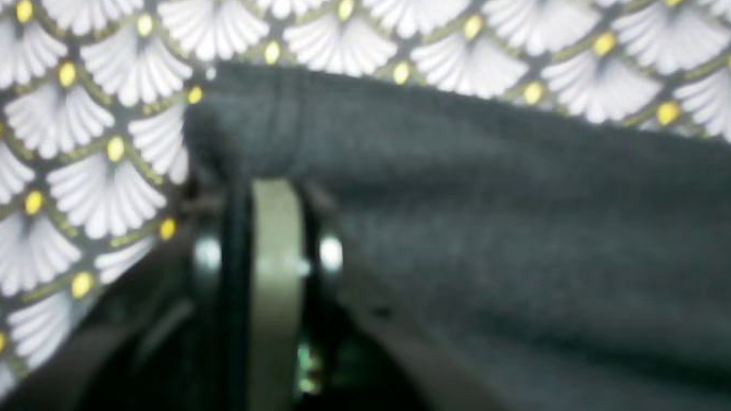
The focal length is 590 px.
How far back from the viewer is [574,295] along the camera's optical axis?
0.16m

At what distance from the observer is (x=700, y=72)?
0.645 ft

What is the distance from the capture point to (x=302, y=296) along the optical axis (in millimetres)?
97

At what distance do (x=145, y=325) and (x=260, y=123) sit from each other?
0.09 metres

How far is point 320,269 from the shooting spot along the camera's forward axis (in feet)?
0.32

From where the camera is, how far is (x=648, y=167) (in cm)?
17.1

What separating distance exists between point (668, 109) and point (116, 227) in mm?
161

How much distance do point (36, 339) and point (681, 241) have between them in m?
0.17

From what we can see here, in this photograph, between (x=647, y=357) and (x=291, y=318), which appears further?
(x=647, y=357)

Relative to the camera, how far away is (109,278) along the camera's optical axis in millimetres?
150

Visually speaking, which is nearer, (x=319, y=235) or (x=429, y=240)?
(x=319, y=235)

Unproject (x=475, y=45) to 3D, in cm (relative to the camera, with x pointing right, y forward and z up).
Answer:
(3.1, 18.9, 4.7)

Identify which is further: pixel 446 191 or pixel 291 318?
pixel 446 191

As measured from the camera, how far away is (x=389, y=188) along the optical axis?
15.6cm

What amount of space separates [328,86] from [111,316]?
0.10 m

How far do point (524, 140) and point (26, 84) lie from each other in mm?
141

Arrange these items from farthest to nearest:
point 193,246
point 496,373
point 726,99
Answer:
point 726,99, point 496,373, point 193,246

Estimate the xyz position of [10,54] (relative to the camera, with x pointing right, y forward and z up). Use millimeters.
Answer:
(-106, 164, 46)

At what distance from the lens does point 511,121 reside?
0.17 metres

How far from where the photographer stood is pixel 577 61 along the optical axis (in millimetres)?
192

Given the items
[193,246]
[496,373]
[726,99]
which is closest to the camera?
[193,246]

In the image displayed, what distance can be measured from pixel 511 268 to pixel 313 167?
0.06 metres

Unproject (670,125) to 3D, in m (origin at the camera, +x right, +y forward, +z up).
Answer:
(0.084, 0.190, 0.022)
